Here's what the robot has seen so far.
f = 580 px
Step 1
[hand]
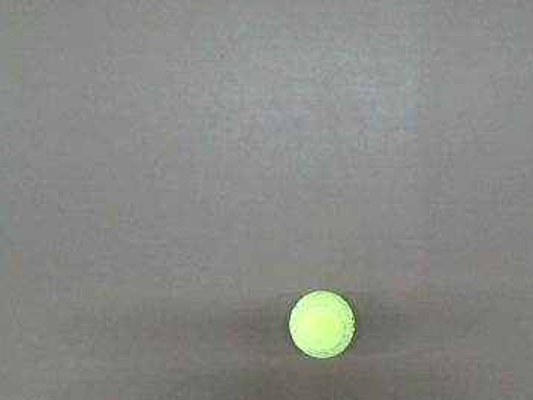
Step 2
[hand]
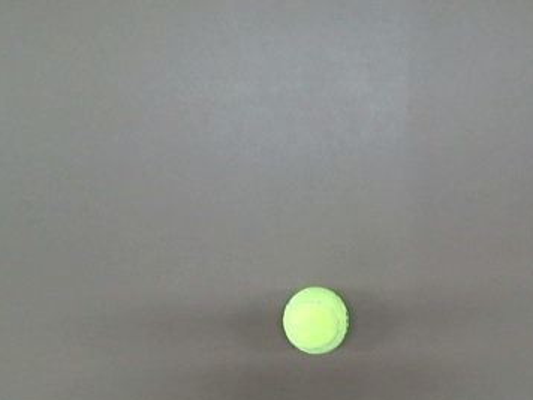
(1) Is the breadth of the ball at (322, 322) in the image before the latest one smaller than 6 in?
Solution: Yes.
